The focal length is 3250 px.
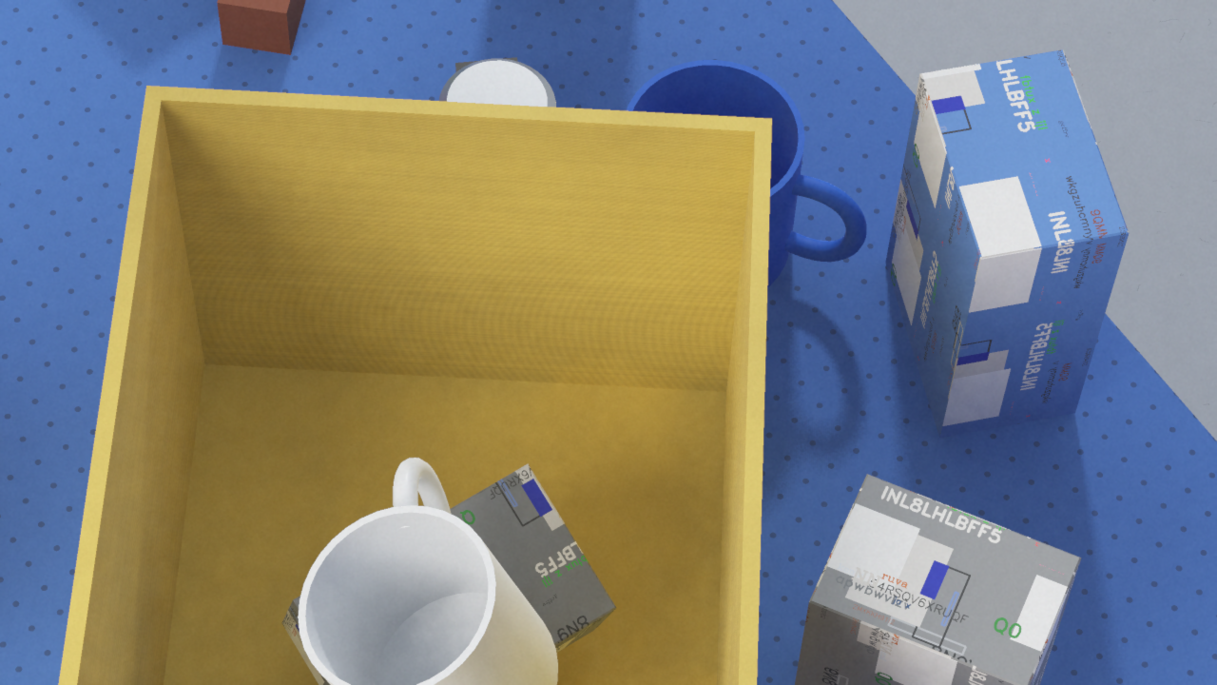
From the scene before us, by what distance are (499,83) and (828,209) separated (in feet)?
0.688

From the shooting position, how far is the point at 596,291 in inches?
57.38

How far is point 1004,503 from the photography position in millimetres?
1506

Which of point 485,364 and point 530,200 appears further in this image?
point 485,364

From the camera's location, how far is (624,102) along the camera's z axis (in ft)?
5.304

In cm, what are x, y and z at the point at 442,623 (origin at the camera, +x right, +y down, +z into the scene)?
(-6.9, 11.7, 134.8)

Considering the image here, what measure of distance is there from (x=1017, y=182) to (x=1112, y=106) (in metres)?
1.193

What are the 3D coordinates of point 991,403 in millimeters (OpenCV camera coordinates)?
(177, 28, 1504)

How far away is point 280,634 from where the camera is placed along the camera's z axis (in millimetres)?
1460

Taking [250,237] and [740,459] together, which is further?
[250,237]

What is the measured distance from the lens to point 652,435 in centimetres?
151.7

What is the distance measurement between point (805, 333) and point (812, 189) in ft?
0.269

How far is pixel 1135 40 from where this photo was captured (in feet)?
8.552

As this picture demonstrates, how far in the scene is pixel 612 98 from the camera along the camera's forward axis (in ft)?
5.308

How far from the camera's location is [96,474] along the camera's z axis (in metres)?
1.254

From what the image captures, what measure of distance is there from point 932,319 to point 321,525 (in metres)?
0.296

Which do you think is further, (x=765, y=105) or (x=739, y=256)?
(x=765, y=105)
